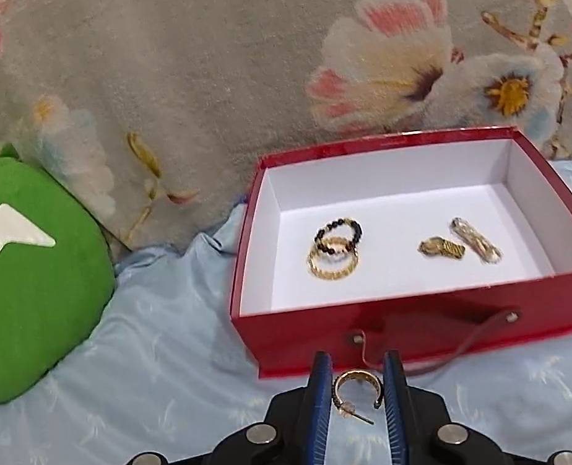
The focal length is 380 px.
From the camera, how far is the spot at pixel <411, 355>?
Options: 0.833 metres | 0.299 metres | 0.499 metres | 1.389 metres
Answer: 0.299 metres
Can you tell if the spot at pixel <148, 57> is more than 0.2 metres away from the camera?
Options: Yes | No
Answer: Yes
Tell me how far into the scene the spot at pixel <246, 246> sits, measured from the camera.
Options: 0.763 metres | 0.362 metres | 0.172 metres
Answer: 0.362 metres
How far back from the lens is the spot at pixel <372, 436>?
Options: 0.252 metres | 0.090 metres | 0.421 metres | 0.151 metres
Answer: 0.252 metres
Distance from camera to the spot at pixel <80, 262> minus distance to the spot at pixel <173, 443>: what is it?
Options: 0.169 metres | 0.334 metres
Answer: 0.169 metres
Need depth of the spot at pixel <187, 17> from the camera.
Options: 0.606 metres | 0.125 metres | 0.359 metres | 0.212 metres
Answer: 0.359 metres
